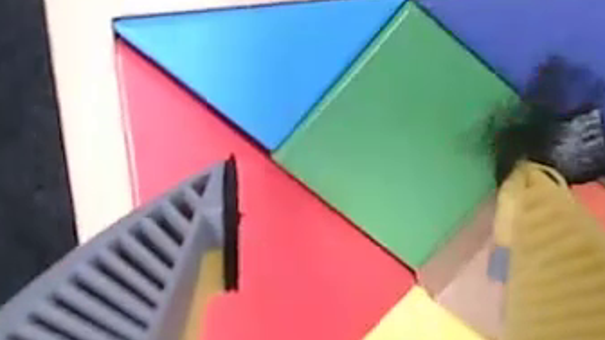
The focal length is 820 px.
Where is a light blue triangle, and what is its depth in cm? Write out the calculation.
Location: (260, 60)
Endpoints: (260, 7), (273, 149)
Size in pixels = √((273 - 260)² + (149 - 7)²) = 143 px
Real size ≈ 2.4 cm
Depth = focal length · real size / size in pixels = 820 · 2.4 / 143 = 13.8 cm
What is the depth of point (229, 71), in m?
0.132
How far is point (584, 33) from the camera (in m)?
0.136
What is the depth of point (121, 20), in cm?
13.0
